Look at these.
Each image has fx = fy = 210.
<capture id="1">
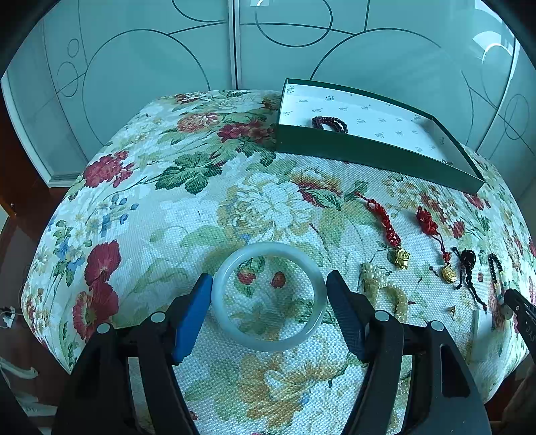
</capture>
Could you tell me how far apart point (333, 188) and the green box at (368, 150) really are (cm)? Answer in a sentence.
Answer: The vector from point (333, 188) to the green box at (368, 150) has a length of 6.5 cm.
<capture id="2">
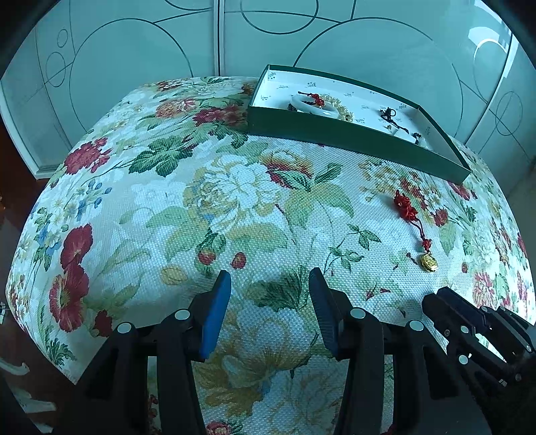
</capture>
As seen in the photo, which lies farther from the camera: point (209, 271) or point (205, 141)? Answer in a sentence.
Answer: Of point (209, 271) and point (205, 141), the more distant from the viewpoint is point (205, 141).
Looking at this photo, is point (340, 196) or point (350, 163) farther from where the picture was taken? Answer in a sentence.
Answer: Of point (340, 196) and point (350, 163), the more remote from the camera is point (350, 163).
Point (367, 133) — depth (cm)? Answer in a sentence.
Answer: The range from the camera to point (367, 133) is 18.7 cm.
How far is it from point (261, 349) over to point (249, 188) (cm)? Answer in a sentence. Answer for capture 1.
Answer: A straight line from point (261, 349) to point (249, 188) would be 13.7 cm long.
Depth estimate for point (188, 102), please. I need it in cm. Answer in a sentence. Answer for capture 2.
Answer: The estimated depth of point (188, 102) from the camera is 25.3 cm.
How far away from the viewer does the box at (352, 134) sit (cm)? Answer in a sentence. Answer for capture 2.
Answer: The distance between the camera and the box at (352, 134) comes out to 19.2 cm.
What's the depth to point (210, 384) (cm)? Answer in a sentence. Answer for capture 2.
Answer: Point (210, 384) has a depth from the camera of 9.0 cm.
